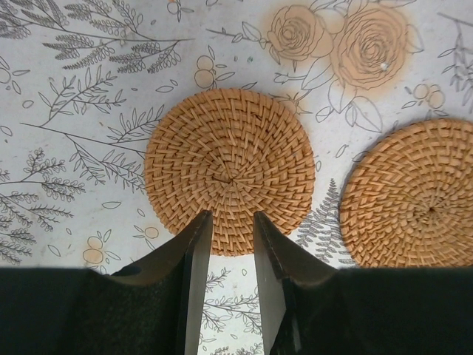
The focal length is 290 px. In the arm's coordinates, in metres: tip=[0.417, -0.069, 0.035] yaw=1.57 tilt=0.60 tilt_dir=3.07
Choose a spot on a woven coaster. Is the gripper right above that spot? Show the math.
Woven coaster: at (229, 153)
Spot straight below the gripper: (230, 204)
Error right in the picture ≈ 0.000 m
Error up in the picture ≈ 0.029 m
Picture right, in the arm's axes = (cos(yaw), sin(yaw)) = (cos(1.57), sin(1.57)) = (0.001, 1.000)
Picture up, in the arm's axes = (-sin(yaw), cos(yaw)) = (-1.000, 0.001)
Move = error right · picture right + error up · picture up = 0.000 · (0.001, 1.000) + 0.029 · (-1.000, 0.001) = (-0.029, 0.000) m
New position = tip + move = (0.417, -0.069) + (-0.029, 0.000) = (0.388, -0.069) m
Length of the move = √((-0.029)² + 0.000²) = 0.029 m
Lined up (within 0.02 m)? 0.029 ≥ 0.02, so no
